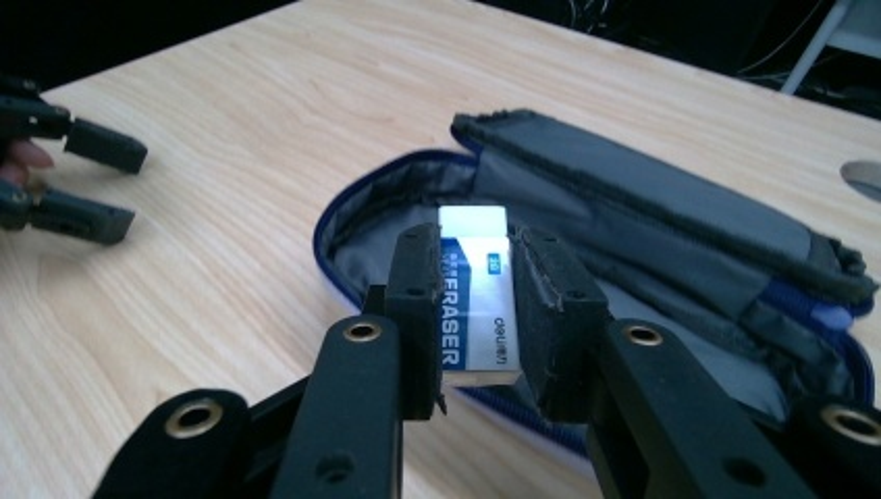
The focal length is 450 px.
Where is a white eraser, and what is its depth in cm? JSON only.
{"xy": [478, 314], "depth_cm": 9.0}
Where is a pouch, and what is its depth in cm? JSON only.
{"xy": [707, 265], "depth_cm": 19.8}
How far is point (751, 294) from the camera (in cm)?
19.2
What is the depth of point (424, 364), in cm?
7.6
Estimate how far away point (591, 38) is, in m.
0.440
